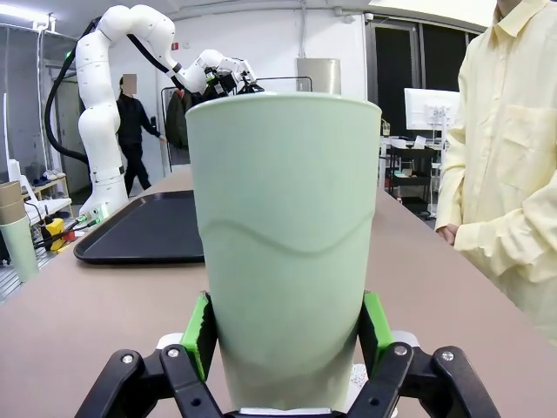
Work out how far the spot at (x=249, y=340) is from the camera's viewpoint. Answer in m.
0.112 metres or so.

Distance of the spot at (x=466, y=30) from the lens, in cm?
Maybe 356.7 centimetres.

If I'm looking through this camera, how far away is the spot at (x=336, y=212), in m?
Roughly 0.097 metres from the viewpoint.

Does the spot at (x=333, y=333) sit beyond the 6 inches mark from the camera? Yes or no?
no

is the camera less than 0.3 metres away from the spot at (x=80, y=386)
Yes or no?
yes

